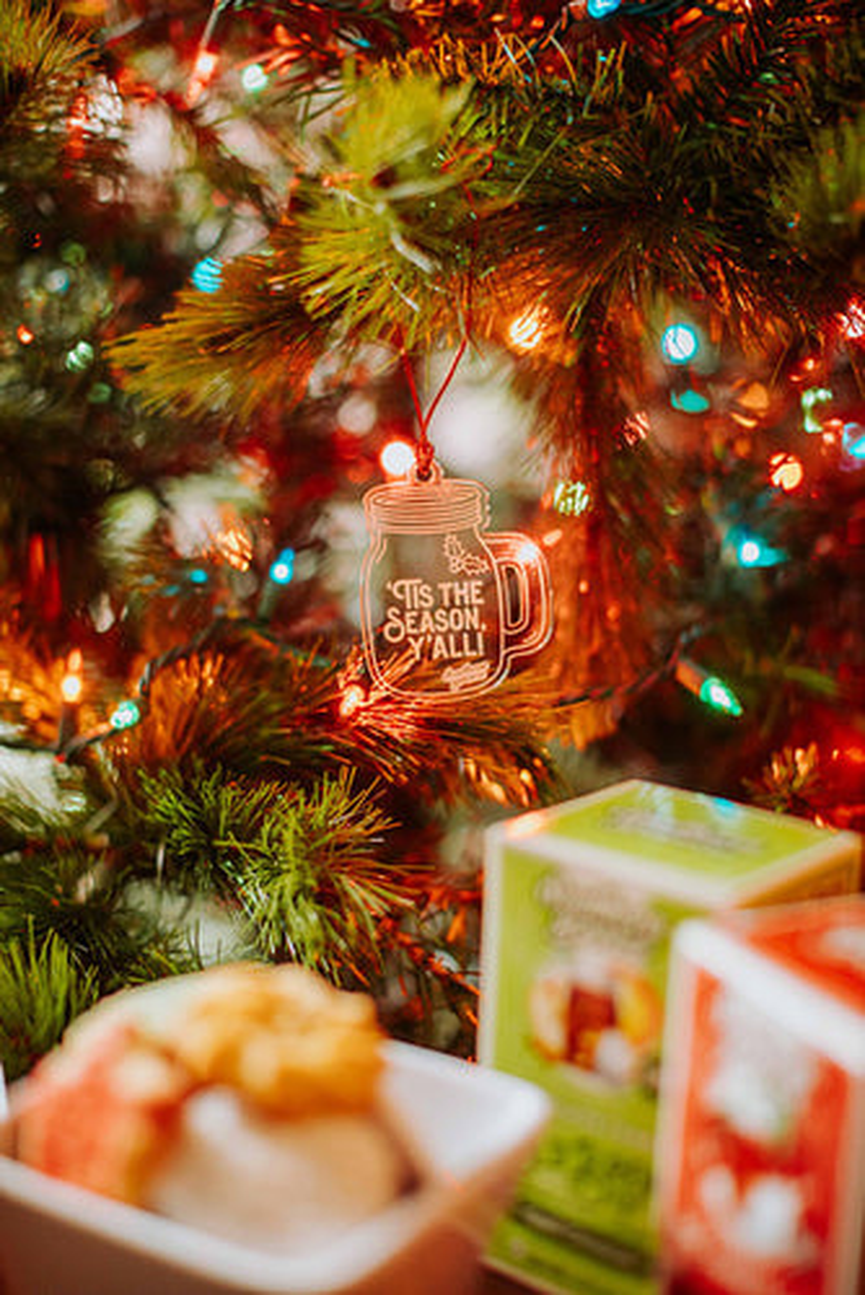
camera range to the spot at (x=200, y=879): 550 mm
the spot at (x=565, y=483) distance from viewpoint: 580 mm
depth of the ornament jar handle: 543 mm
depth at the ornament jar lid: 527 mm
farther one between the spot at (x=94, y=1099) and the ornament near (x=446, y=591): the ornament near (x=446, y=591)
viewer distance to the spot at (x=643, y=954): 407 mm
